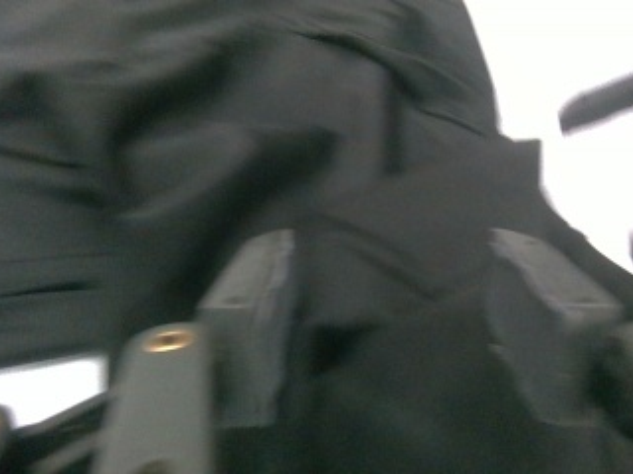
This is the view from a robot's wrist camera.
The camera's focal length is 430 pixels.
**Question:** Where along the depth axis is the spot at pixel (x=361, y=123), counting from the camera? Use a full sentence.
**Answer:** From the look of it, the spot at pixel (x=361, y=123) is 7.3 inches from the camera.

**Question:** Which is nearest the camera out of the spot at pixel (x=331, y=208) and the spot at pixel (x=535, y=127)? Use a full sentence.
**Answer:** Of the two, the spot at pixel (x=331, y=208) and the spot at pixel (x=535, y=127), the one nearest the camera is the spot at pixel (x=331, y=208).

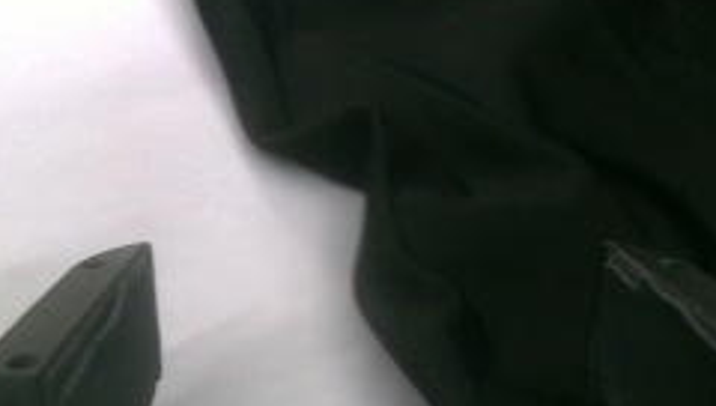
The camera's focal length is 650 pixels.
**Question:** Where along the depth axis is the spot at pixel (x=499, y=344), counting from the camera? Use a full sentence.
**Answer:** From the look of it, the spot at pixel (x=499, y=344) is 4.6 inches from the camera.

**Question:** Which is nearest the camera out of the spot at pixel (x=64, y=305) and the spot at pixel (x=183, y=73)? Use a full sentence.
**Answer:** Of the two, the spot at pixel (x=64, y=305) and the spot at pixel (x=183, y=73), the one nearest the camera is the spot at pixel (x=64, y=305).

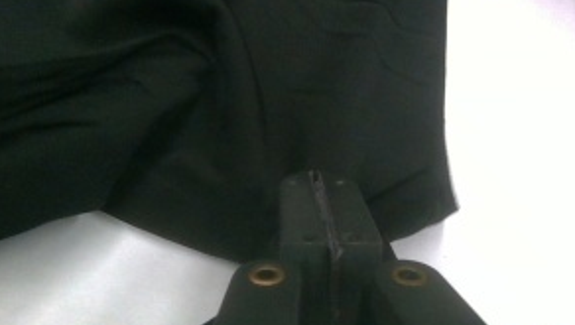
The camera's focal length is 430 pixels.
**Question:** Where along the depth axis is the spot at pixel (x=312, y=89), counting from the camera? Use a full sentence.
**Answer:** From the look of it, the spot at pixel (x=312, y=89) is 6.5 inches from the camera.

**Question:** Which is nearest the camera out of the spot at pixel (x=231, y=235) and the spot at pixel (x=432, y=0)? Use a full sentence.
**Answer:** Of the two, the spot at pixel (x=231, y=235) and the spot at pixel (x=432, y=0), the one nearest the camera is the spot at pixel (x=231, y=235).

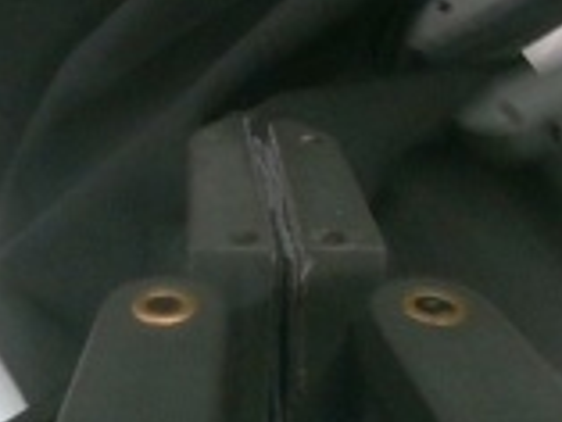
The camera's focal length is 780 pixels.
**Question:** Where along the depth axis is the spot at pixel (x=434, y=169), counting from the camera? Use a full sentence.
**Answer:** From the look of it, the spot at pixel (x=434, y=169) is 6.7 inches from the camera.

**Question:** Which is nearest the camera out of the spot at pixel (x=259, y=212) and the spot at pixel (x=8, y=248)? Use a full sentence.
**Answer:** Of the two, the spot at pixel (x=259, y=212) and the spot at pixel (x=8, y=248), the one nearest the camera is the spot at pixel (x=259, y=212).

